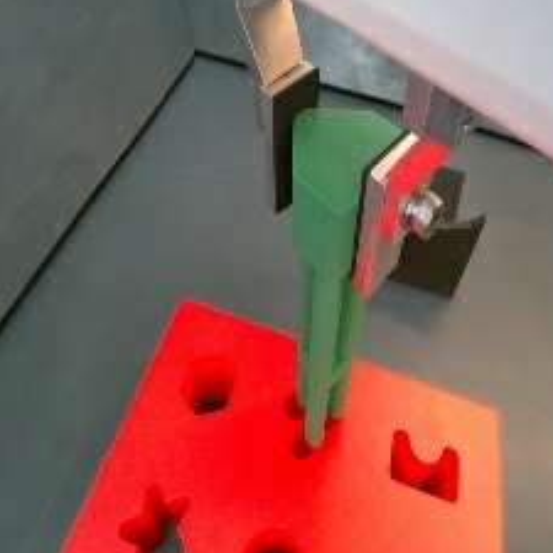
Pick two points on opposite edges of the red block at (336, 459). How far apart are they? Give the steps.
True span ≈ 23.7 cm
Edge pixels: (106, 459), (500, 459)
Span in the image = 500 - 106 = 394 px
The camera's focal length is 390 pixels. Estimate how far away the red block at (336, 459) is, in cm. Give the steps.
Distance from the camera = focal length * true span / span in the image = 390 * 23.7 / 394 = 23.5 cm
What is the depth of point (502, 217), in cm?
42.1
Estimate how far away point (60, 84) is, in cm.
36.6
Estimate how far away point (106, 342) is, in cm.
31.4
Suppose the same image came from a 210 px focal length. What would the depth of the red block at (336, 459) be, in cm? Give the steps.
Distance from the camera = focal length * true span / span in the image = 210 * 23.7 / 394 = 12.6 cm
